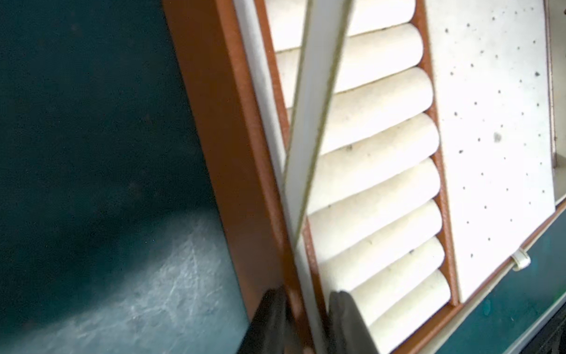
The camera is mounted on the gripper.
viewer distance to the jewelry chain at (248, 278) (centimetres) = No jewelry chain in this image
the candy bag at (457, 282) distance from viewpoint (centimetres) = Not visible
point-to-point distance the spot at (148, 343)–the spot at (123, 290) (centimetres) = 2.3
